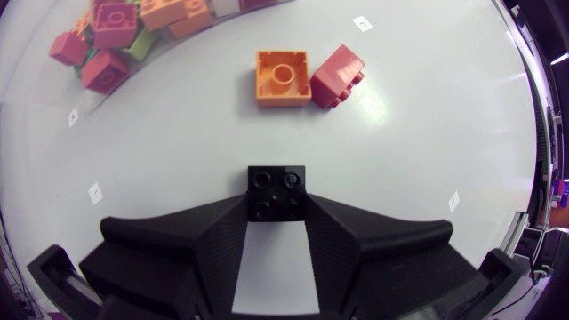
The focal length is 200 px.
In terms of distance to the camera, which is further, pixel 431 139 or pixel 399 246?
pixel 431 139

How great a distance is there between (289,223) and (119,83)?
17.3cm

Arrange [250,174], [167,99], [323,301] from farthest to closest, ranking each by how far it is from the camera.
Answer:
[167,99] > [250,174] > [323,301]

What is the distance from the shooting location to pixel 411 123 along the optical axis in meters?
0.141

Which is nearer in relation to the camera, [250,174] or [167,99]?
[250,174]

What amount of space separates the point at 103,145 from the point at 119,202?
0.165 feet

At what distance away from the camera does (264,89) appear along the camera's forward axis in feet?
0.395

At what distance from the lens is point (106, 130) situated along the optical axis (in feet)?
0.413

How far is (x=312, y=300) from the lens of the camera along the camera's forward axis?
0.125 metres

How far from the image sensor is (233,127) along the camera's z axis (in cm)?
13.2

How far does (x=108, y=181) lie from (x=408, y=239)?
192mm

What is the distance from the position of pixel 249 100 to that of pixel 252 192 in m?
0.063

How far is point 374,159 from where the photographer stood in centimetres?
13.6

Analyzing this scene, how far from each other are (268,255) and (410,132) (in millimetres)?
147

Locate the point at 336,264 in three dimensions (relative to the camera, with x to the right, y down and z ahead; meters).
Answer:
(0.019, 0.038, 0.054)

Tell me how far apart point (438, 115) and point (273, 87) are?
6.22 inches

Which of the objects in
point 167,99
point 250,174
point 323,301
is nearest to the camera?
point 323,301

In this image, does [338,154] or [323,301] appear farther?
[338,154]

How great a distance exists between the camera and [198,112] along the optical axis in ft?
0.432

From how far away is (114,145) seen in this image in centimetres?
12.6

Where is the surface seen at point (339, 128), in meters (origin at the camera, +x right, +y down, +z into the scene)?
(0.044, -0.012, 0.136)

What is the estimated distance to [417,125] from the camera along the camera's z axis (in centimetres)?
14.1

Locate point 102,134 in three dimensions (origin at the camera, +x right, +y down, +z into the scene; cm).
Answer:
(-14.9, -0.9, 12.5)
